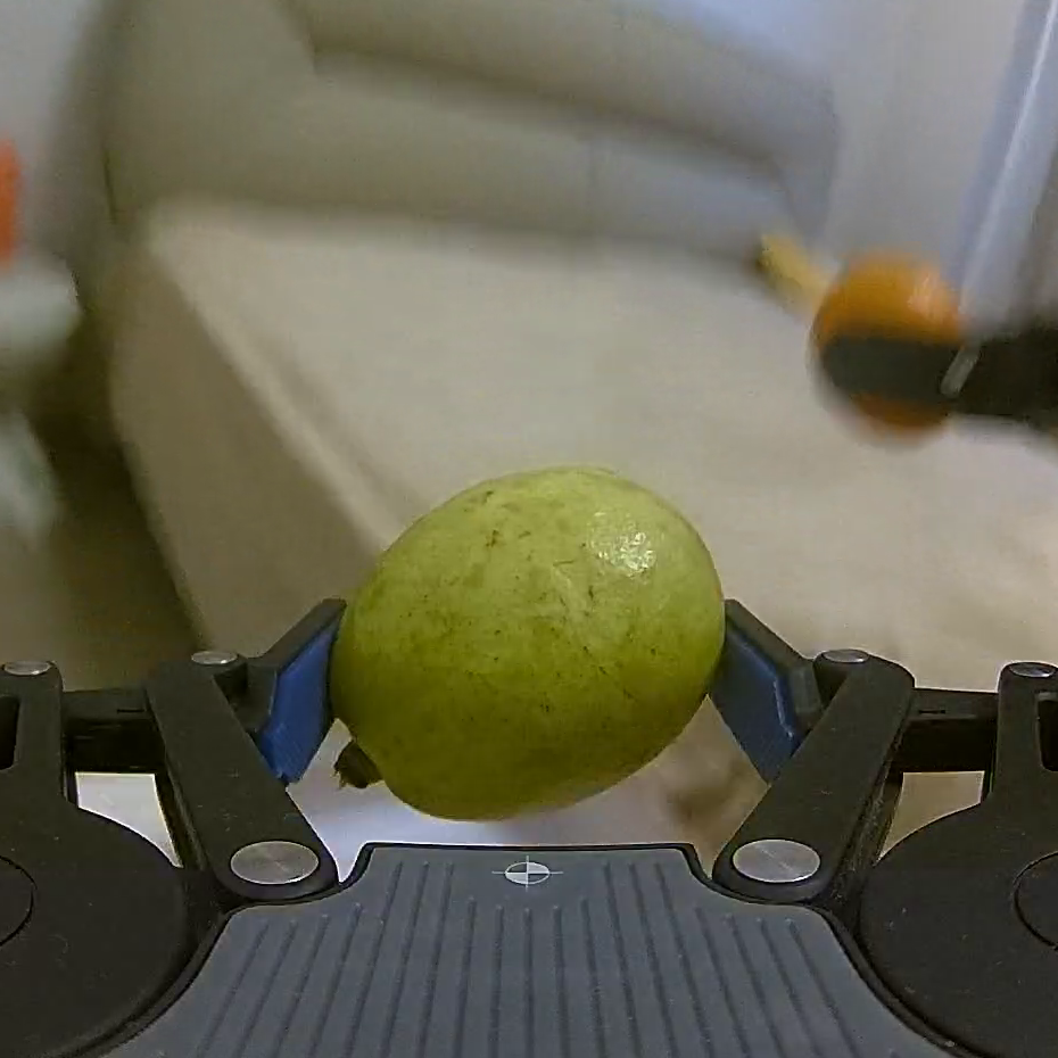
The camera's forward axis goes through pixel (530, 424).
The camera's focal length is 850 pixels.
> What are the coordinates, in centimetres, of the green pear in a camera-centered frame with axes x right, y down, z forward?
(0.1, 3.1, 11.0)
